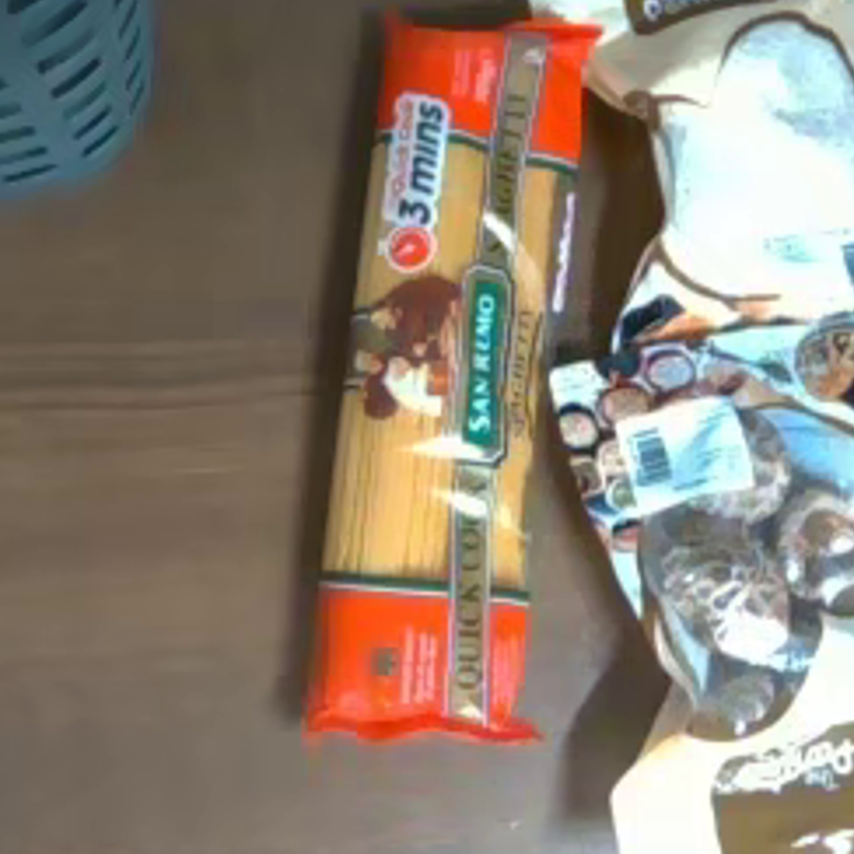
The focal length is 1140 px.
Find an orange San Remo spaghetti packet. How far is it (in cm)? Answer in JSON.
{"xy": [463, 232], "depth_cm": 45.9}
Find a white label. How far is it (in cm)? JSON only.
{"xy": [684, 442], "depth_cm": 46.6}
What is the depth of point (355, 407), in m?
0.45
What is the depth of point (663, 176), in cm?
47.9
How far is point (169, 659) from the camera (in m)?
0.45
